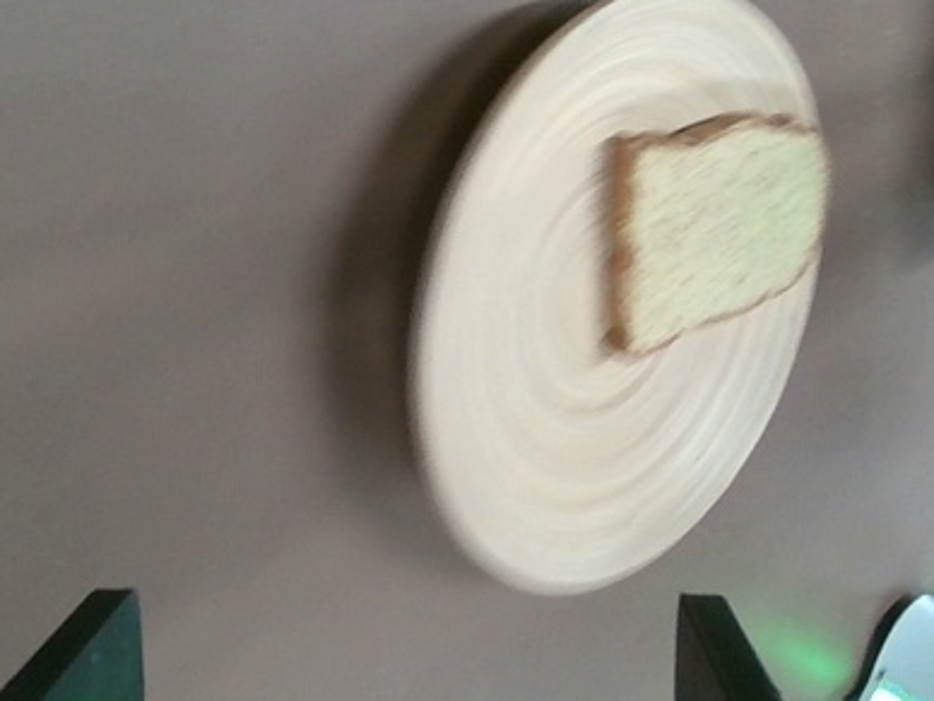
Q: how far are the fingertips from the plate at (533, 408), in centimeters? 28.5
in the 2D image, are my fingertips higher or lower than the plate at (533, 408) lower
